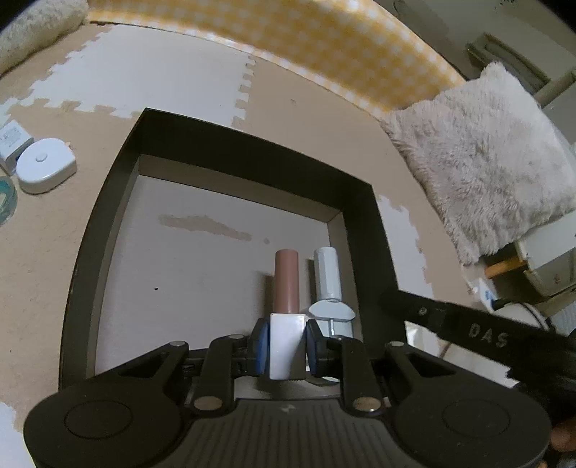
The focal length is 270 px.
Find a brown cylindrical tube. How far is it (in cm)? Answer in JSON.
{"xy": [287, 286], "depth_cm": 15.6}
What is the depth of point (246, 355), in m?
0.101
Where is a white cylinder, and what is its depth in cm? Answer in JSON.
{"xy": [327, 270], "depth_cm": 21.5}
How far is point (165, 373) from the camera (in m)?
0.072
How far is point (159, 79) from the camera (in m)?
0.256
